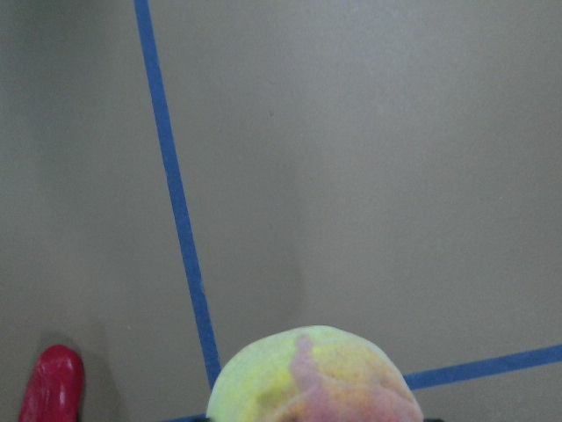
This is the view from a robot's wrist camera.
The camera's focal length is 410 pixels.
The spot at <420, 348> closer than 0.5 m to the lens? Yes or no?
Answer:
yes
Find the distance between the spot at <28, 49> and the camera. (Unit: metres) Number only.
Answer:
0.294
So how far is the spot at <420, 348> from the spot at <330, 251> in metres? Number only.
Answer:
0.083
Please tell me the depth of the spot at <507, 159> as seen from the camera. (Unit: metres) Number only.
Answer:
0.260
how far between the spot at <507, 159> and the spot at <45, 226>
(Unit: metres) Number only.
Answer:
0.315
how far away is the spot at <351, 134> from the camera in this shot
(Unit: metres) Number only.
Answer:
0.270
